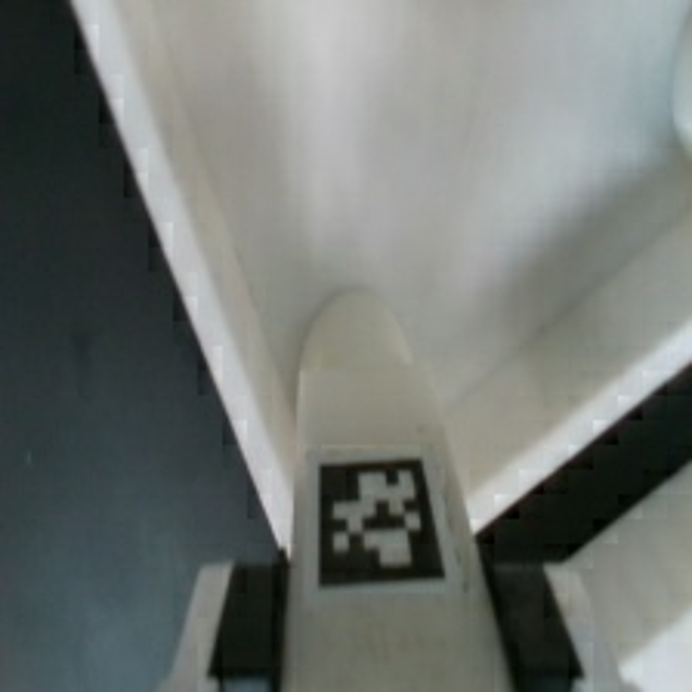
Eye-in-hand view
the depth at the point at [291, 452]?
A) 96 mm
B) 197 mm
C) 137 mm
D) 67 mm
C)
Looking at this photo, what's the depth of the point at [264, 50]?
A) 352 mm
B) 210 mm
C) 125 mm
C)
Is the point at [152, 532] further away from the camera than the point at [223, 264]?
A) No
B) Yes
B)
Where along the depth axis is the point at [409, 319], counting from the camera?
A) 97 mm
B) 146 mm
B)
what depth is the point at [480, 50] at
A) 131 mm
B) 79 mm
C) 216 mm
A)
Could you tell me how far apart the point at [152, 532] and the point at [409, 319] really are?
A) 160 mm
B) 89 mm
B)
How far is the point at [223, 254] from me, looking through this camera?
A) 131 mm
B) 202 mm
A)
